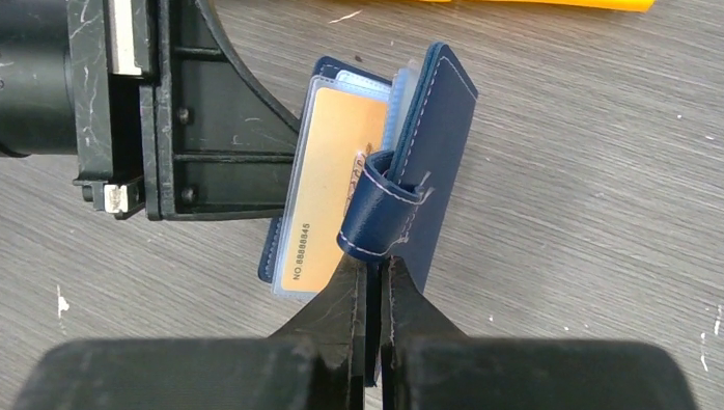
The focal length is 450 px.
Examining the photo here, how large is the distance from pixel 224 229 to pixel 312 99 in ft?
0.565

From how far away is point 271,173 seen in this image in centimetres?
18.0

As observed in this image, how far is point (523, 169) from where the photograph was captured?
11.26 inches

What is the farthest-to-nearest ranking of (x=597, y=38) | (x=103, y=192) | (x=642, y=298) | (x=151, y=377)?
(x=597, y=38)
(x=642, y=298)
(x=103, y=192)
(x=151, y=377)

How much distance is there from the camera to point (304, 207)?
0.181 m

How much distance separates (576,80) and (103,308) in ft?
1.188

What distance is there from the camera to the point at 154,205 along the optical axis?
0.164 meters

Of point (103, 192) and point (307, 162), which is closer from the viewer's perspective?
point (103, 192)

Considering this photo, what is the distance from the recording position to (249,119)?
0.174 meters

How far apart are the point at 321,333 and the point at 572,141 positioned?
255 mm

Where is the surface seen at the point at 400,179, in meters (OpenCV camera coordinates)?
(0.011, -0.007, 0.123)

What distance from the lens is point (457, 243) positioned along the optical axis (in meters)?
0.285

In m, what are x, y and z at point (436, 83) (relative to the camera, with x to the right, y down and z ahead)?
(0.021, -0.034, 0.127)

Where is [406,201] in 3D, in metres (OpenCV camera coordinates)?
(0.012, -0.001, 0.116)

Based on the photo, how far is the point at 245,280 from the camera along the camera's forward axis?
1.010 feet

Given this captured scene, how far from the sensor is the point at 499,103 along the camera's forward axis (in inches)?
11.72

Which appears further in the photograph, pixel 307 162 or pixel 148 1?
pixel 307 162

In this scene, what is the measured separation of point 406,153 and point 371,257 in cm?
3.1

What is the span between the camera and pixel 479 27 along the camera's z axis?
0.311 m

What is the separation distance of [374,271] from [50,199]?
32.9 centimetres

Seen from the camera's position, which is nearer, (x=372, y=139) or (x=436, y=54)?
(x=436, y=54)

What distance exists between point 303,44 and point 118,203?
22.4 cm

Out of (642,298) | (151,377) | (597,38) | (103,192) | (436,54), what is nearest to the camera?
(151,377)
